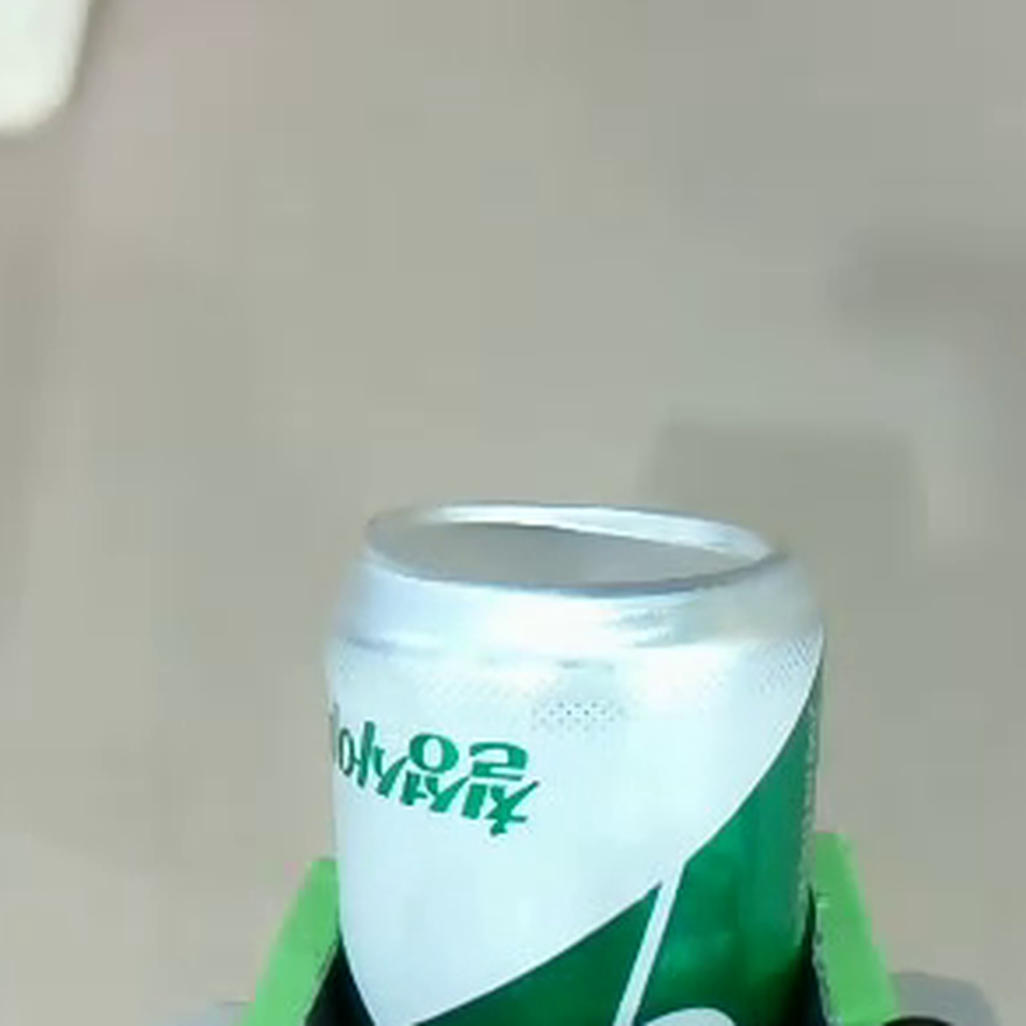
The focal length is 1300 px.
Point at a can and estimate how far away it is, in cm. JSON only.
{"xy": [579, 691], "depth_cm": 10.9}
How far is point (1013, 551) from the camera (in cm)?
24.6
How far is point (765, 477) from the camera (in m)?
0.258
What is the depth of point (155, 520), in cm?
29.6
